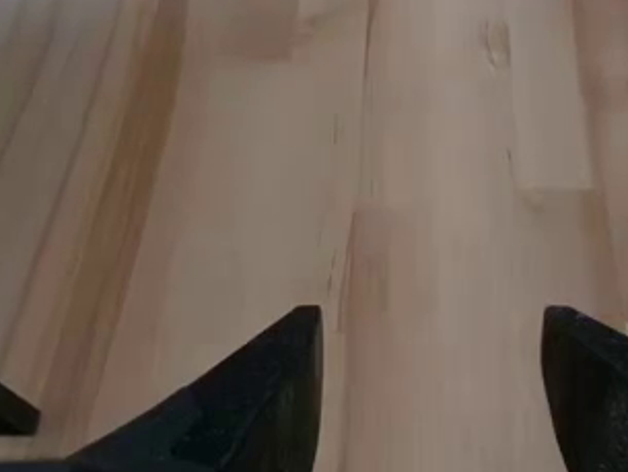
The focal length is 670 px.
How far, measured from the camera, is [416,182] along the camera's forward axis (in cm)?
36.9

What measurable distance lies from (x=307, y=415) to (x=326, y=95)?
0.329 metres

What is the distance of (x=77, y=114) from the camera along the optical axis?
1.329 ft

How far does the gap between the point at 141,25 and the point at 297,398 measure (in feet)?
1.319

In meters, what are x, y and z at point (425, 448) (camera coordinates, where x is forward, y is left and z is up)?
(0.299, -0.051, -0.096)

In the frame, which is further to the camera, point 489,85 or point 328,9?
point 328,9

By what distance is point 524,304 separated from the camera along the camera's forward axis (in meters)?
0.330

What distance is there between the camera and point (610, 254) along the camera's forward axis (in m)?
0.340

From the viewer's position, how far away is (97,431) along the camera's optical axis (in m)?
0.312

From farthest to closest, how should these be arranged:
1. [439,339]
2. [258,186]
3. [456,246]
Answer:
[258,186] > [456,246] > [439,339]

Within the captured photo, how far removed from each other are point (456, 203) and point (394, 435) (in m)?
0.130

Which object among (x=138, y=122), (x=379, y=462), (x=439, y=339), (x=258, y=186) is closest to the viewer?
(x=379, y=462)

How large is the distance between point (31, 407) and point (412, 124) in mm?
244

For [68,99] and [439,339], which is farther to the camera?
[68,99]

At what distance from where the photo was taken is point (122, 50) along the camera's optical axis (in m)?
0.428

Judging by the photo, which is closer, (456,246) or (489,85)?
(456,246)

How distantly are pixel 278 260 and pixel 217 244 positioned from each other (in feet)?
0.112

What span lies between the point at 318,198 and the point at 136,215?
9.7cm

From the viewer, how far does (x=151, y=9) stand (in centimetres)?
44.6

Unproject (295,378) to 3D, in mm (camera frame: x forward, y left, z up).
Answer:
(84, 2, -18)

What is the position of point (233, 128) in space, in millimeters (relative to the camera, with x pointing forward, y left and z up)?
(393, 46, 62)

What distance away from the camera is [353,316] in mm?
332

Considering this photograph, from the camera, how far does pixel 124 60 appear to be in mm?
424
